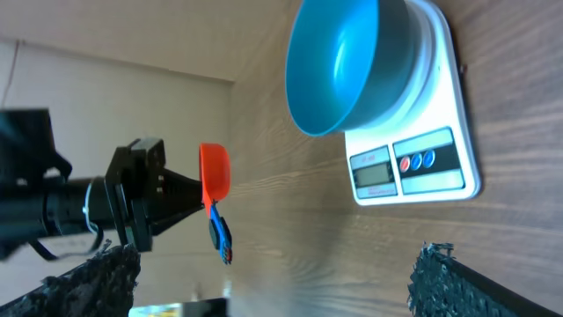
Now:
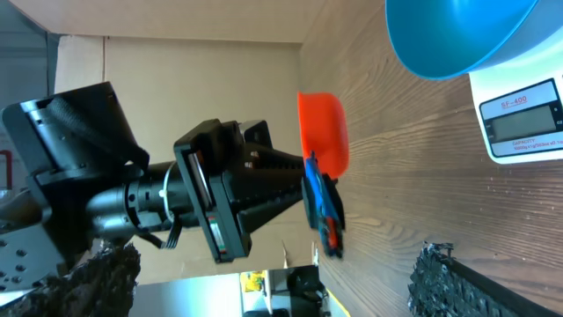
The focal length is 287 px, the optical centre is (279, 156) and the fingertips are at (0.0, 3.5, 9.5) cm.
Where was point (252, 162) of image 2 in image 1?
[161, 187]
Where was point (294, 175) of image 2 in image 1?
[191, 198]
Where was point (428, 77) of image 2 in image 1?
[308, 133]
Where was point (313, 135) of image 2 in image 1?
[209, 177]
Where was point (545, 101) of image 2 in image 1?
[384, 160]
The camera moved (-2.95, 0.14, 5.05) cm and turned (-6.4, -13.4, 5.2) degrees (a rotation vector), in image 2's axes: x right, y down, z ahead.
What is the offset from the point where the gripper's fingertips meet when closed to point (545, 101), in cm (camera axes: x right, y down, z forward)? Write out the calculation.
Same point in image 1: (384, 160)
Lens distortion: small
With the camera's turn undone = (384, 160) rotated by (6.4, 13.4, -5.2) degrees = (468, 112)
Shift in x = 468 - 545 = -77 px
Pixels from centre = 468 - 279 = 189 px
Depth = (focal length * move right - pixels from centre * move ahead) / shift = (287 * (-2.95) - 189 * 5.05) / (-77) = (-846.65 - 954.45) / (-77) = -1801.1 / (-77) = 23.4 cm
Right of the camera ≈ 22.0 cm
Down from the camera ≈ -4.6 cm
Offset = (right, down, depth) - fingertips = (22.0, -4.6, 23.4) - (0.0, 3.5, 9.5) = (22.0, -8.1, 13.9) cm
Is that point where the fingertips would close? no
